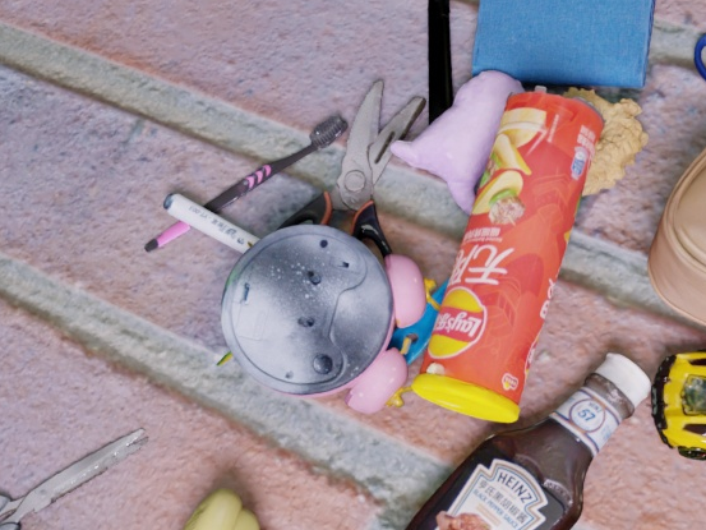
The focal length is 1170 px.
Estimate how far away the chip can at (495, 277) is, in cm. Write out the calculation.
Edges: (567, 97), (461, 414)
Actual size across the view ~ 22.1 cm
Size in pixels = sqrt((567 - 461)**2 + (414 - 97)**2) = 334 px
Depth = focal length * actual size / size in pixels = 1170 * 22.1 / 334 = 77.4 cm
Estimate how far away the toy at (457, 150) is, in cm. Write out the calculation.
Edges: (511, 77), (433, 175)
Actual size across the view ~ 9.3 cm
Size in pixels = sqrt((511 - 433)**2 + (175 - 77)**2) = 125 px
Depth = focal length * actual size / size in pixels = 1170 * 9.3 / 125 = 87.0 cm
